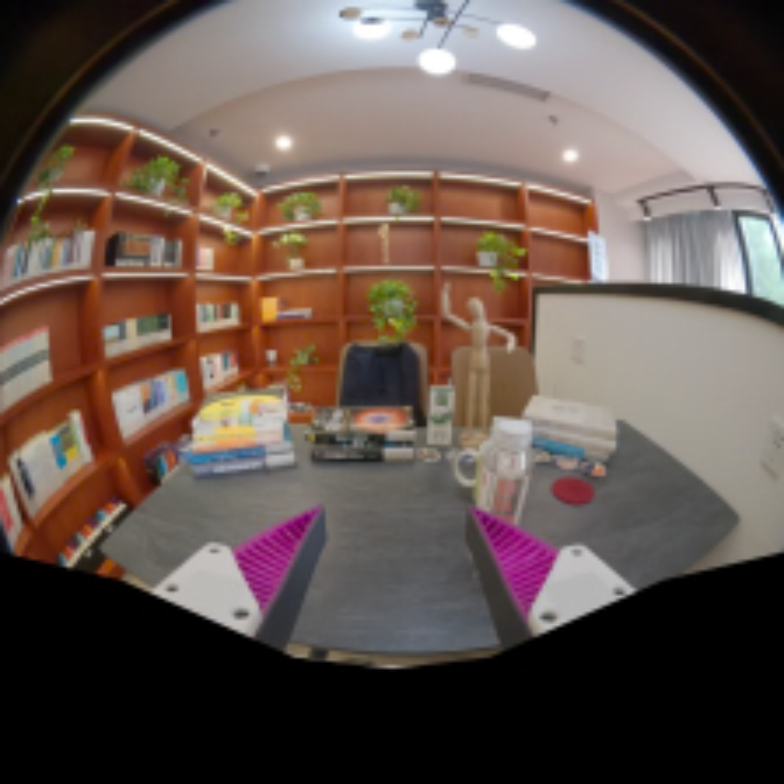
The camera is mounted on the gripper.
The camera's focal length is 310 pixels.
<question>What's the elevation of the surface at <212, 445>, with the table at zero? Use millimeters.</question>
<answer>51 millimetres</answer>
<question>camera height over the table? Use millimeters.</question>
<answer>308 millimetres</answer>
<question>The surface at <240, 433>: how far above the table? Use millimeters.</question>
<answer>63 millimetres</answer>
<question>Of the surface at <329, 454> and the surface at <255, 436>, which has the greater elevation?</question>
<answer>The surface at <255, 436></answer>
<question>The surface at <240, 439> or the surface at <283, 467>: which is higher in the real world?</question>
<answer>The surface at <240, 439></answer>
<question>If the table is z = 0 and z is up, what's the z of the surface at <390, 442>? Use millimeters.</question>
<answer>29 millimetres</answer>
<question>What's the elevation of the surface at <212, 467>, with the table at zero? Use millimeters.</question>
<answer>16 millimetres</answer>
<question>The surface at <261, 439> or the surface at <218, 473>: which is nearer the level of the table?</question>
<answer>The surface at <218, 473></answer>
